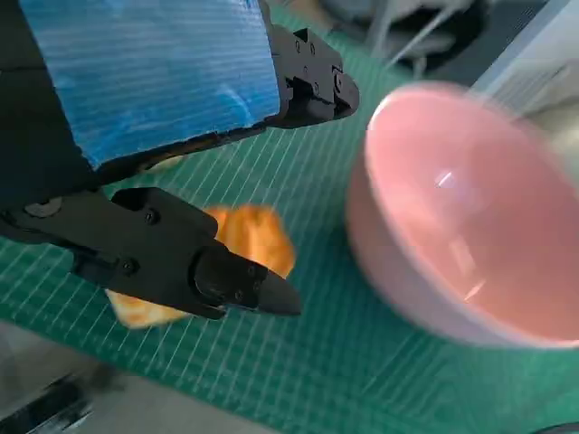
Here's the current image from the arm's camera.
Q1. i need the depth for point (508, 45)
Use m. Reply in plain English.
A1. In camera coordinates, point (508, 45) has a depth of 0.886 metres.

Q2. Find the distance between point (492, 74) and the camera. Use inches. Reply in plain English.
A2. Point (492, 74) has a depth from the camera of 37.0 inches.

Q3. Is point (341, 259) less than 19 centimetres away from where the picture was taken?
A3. No.

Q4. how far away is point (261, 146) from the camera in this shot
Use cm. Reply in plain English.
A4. The estimated depth of point (261, 146) from the camera is 30.5 centimetres.

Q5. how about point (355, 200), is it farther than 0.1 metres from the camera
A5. Yes.

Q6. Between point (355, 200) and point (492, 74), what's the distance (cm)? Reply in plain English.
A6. Taking depth into account, point (355, 200) and point (492, 74) are 95.6 centimetres apart.

